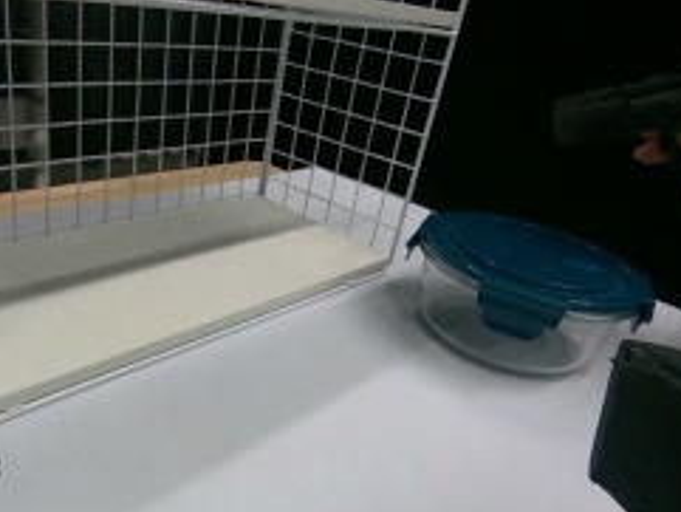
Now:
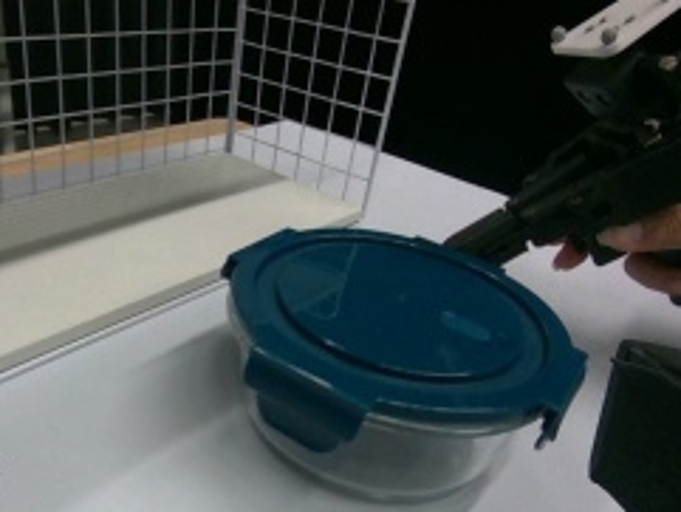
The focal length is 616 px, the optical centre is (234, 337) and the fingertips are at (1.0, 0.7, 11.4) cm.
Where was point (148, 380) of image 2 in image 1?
[183, 410]
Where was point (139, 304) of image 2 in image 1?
[176, 337]
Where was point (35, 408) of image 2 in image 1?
[75, 433]
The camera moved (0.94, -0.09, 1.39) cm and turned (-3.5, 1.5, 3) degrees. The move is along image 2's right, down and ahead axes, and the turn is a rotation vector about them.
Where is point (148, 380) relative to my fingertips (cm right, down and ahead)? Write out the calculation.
Same point in image 1: (183, 410)
Lens distortion: small
With the camera's turn undone = (183, 410) rotated by (3.5, -1.5, -3) degrees = (170, 375)
Disparity in x = 170 - 148 = 22 px
Pixels from centre = 170 - 234 = -64 px
Depth = (focal length · move right - pixels from centre · move ahead) / disparity = (616 · 0.94 - (-64) · 1.39) / 22 = (579.04 - (-88.96)) / 22 = 668 / 22 = 30.4 cm
Right of the camera = (x - centre x) · depth / focal length = (148 - 234) · 30.4 / 616 = -4.2 cm
Down from the camera = (y - centre y) · depth / focal length = (380 - 337) · 30.4 / 616 = 2.1 cm
From the fingertips = (right, down, depth) - fingertips = (-4.2, 2.1, 30.4) - (1.0, 0.7, 11.4) = (-5.2, 1.4, 19.0) cm
Between the fingers? no
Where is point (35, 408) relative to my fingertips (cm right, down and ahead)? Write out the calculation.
Same point in image 1: (75, 433)
Lens distortion: small
With the camera's turn undone = (75, 433) rotated by (3.5, -1.5, -3) degrees = (63, 404)
Disparity in x = 63 - 35 = 28 px
Pixels from centre = 63 - 234 = -171 px
Depth = (focal length · move right - pixels from centre · move ahead) / disparity = (616 · 0.94 - (-171) · 1.39) / 28 = (579.04 - (-237.69)) / 28 = 816.73 / 28 = 29.2 cm
Right of the camera = (x - centre x) · depth / focal length = (35 - 234) · 29.2 / 616 = -9.4 cm
Down from the camera = (y - centre y) · depth / focal length = (408 - 337) · 29.2 / 616 = 3.4 cm
From the fingertips = (right, down, depth) - fingertips = (-9.4, 3.4, 29.2) - (1.0, 0.7, 11.4) = (-10.4, 2.7, 17.8) cm
Between the fingers? no
